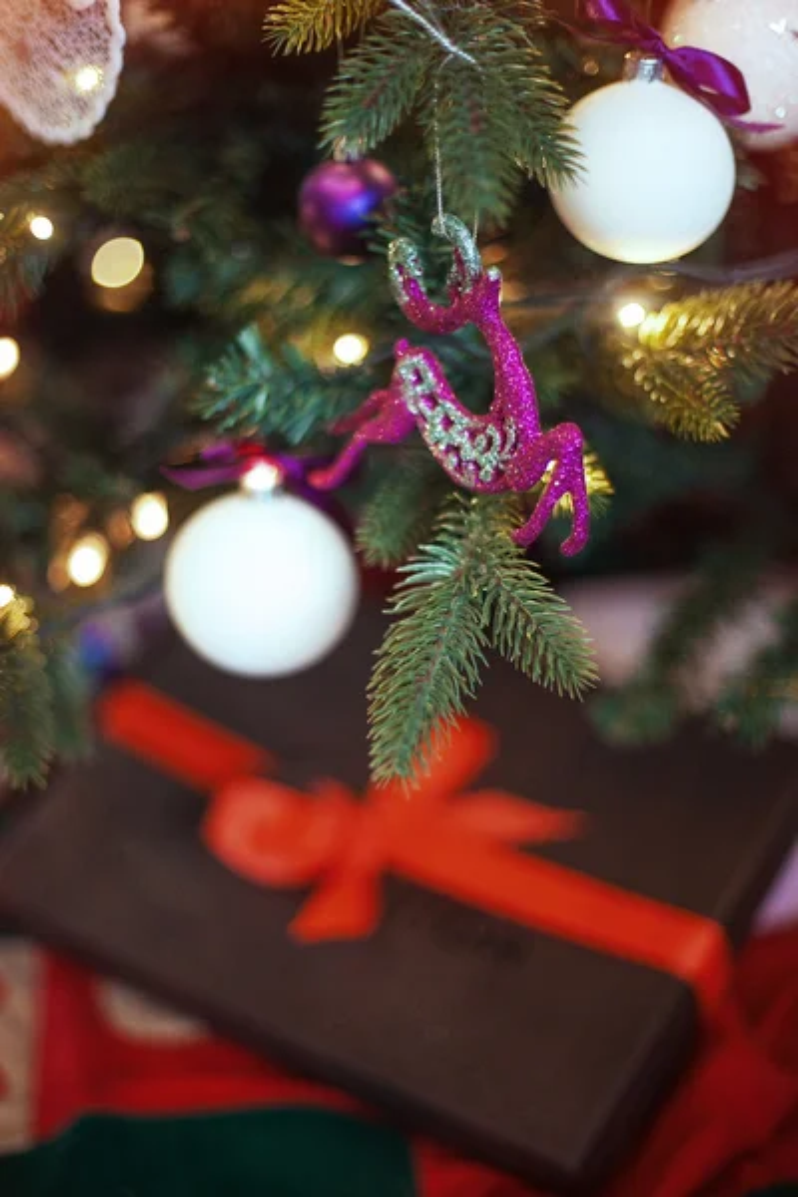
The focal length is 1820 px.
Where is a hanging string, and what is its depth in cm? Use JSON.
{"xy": [437, 156], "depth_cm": 61.8}
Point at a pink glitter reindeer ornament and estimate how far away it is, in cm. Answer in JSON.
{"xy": [445, 415], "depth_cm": 63.3}
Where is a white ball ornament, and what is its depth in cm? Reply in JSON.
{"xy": [647, 170], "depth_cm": 64.3}
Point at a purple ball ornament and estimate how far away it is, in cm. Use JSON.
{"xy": [344, 204], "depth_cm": 70.9}
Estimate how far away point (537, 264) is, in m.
0.80
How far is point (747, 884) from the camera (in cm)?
85.0
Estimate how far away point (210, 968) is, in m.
0.85
